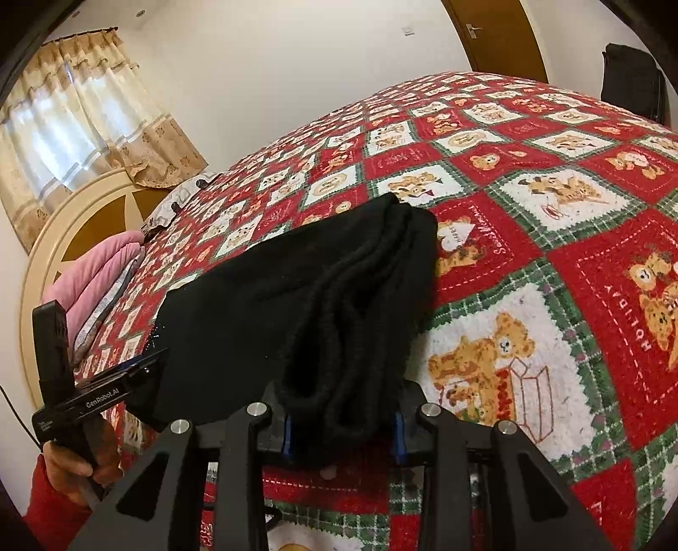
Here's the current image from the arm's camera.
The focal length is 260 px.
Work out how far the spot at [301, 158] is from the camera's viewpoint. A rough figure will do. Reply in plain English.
From the look of it, the spot at [301, 158] is 58cm from the camera.
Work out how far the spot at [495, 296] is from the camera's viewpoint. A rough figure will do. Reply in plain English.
From the look of it, the spot at [495, 296] is 10cm from the camera.
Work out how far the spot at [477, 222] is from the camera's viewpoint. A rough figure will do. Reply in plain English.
From the look of it, the spot at [477, 222] is 14cm from the camera.
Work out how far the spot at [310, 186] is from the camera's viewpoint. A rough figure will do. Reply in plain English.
From the look of it, the spot at [310, 186] is 38cm from the camera.
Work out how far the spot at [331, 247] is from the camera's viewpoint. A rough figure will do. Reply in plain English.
From the look of it, the spot at [331, 247] is 14cm from the camera.
